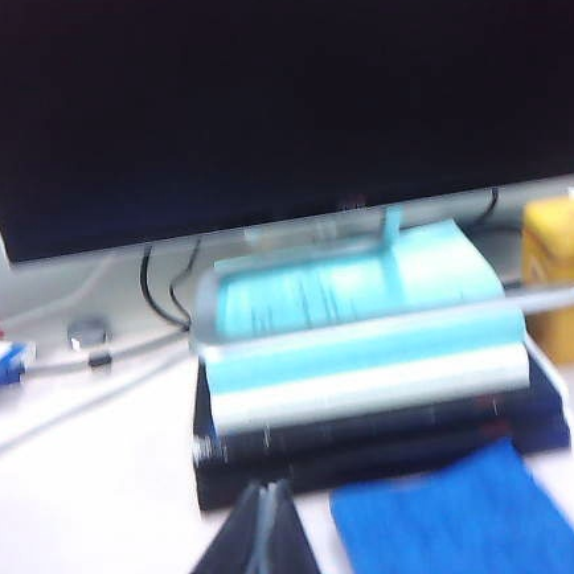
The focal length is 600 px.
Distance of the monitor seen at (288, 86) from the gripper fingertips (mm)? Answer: Looks like 378 millimetres.
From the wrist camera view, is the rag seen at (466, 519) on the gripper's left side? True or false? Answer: False
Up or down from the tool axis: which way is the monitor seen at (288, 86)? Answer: Move the gripper down.
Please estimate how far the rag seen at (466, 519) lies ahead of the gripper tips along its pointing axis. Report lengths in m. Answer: 0.204 metres forward.
